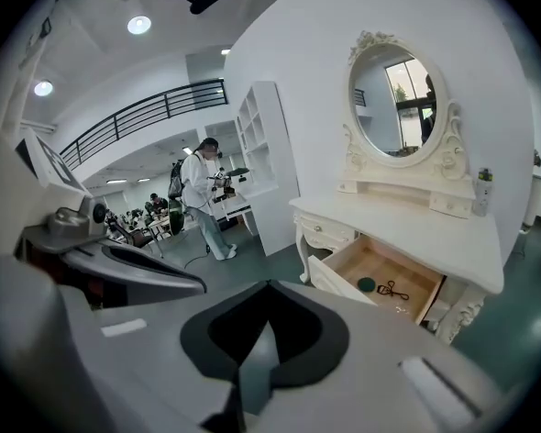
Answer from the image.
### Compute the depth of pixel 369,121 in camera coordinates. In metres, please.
0.568

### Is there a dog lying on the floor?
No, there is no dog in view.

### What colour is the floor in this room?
Dark green-grey

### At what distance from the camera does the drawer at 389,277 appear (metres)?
0.344

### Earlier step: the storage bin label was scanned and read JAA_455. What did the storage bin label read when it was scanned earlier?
JAA_455

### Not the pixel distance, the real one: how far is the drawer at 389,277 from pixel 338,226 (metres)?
0.276

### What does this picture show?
A wide-angle gripper view of a bright room with an ornate white dressing table, its drawer open, and a person standing near white shelves in the background.

